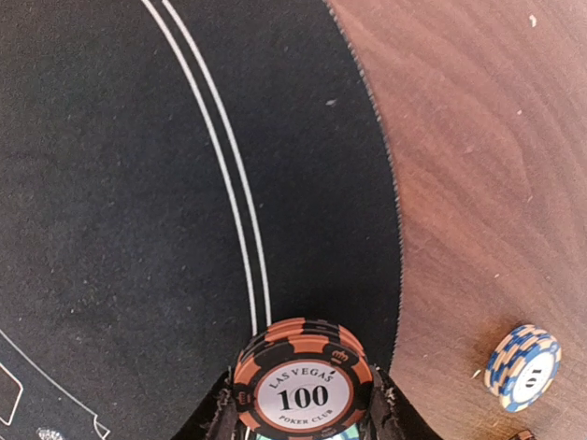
measured depth of the spot at pixel (240,172) (m): 0.095
range the spot at pixel (188,330) to the spot at pixel (40,270) (m): 0.062
the spot at pixel (40,270) distance from viewpoint (m): 0.091
the spot at pixel (541,96) camera depth (m): 0.106
the spot at pixel (40,355) depth (m): 0.095
depth to the spot at pixel (309,234) (m): 0.100
